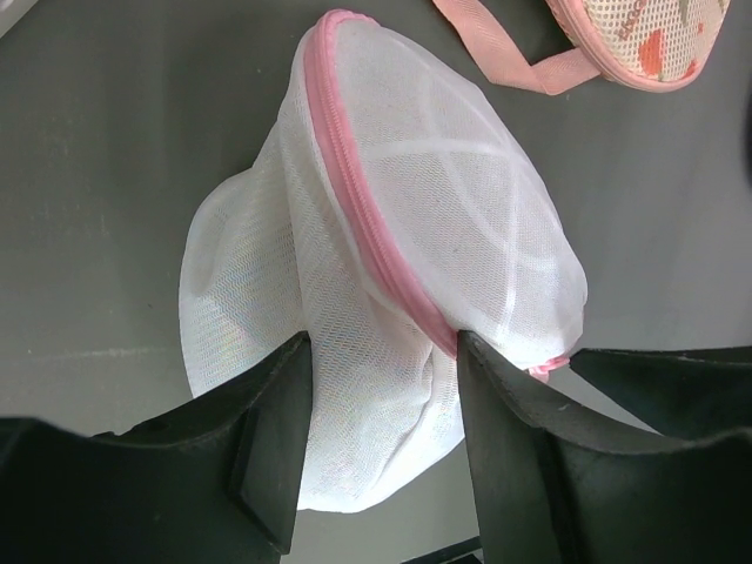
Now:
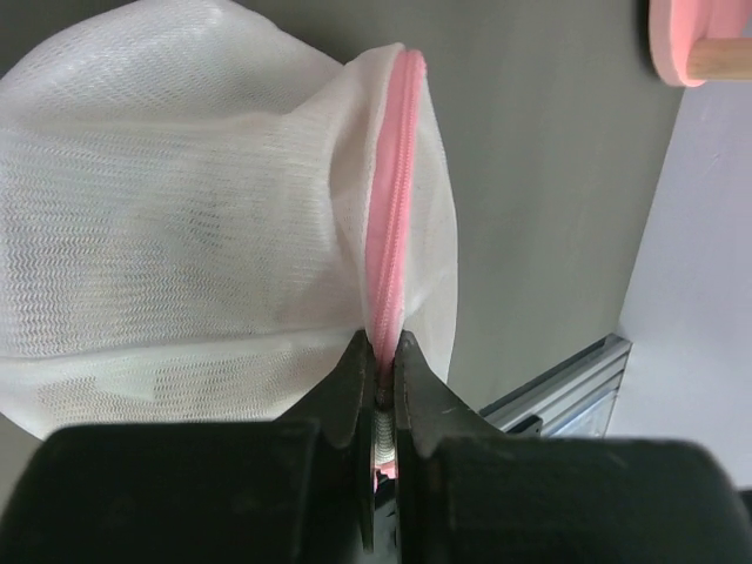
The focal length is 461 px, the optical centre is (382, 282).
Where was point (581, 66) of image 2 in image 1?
[687, 187]
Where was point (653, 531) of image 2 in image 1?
on the gripper
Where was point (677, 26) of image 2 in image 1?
out of view
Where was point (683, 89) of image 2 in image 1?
out of view
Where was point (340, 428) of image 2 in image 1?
on the gripper
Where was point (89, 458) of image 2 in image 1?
on the gripper
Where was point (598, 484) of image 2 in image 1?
on the gripper
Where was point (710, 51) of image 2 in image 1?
out of view
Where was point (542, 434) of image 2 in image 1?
on the gripper
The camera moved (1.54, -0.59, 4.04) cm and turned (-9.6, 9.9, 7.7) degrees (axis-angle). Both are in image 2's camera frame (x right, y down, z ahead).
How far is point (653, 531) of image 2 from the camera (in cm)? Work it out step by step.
Match in image 1: it moves with the camera, so can't triangulate
Estimated depth: about 2.9 cm
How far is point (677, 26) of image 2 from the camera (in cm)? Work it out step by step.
Match in image 1: out of view, so can't triangulate
Estimated depth: about 33.9 cm
